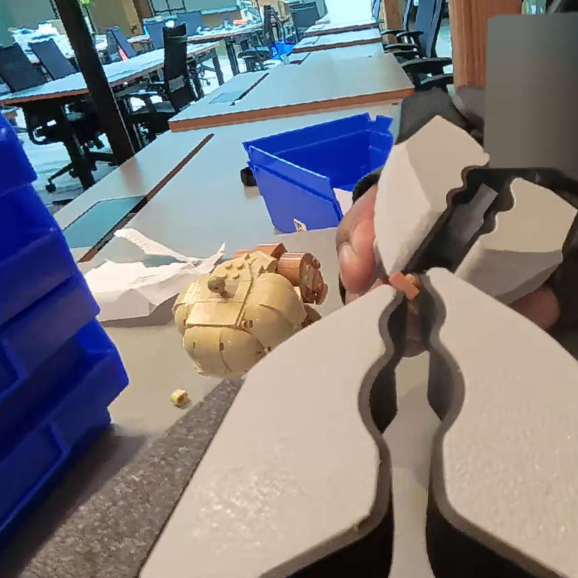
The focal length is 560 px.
The camera sees the round tan lego model at (x=244, y=309) at a depth of 34 cm.
Of the two, the bench at (x=208, y=215) and the point at (x=204, y=530), the farther is the bench at (x=208, y=215).
The z-distance from the camera to the point at (x=32, y=70) is 489 cm.
The distance from the camera to the point at (x=360, y=50) is 446 cm.
The bench at (x=208, y=215) lies at a distance from the round tan lego model at (x=244, y=309) of about 68 cm.
Out of the point at (x=253, y=402) and the point at (x=151, y=421), closest to the camera is the point at (x=253, y=402).
